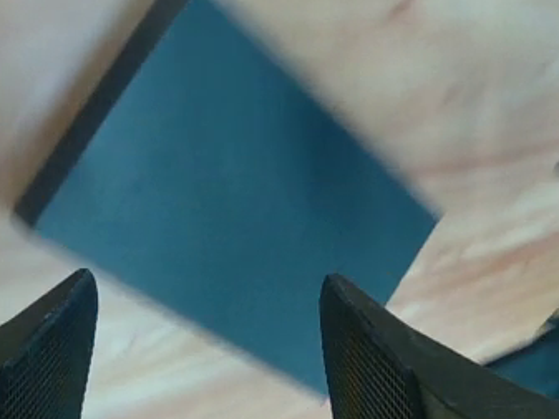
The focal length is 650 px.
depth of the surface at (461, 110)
33.2 centimeters

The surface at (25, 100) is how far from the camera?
20.9 centimeters

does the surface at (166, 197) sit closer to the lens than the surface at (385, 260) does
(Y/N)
Y

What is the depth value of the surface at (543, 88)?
36.4 centimeters

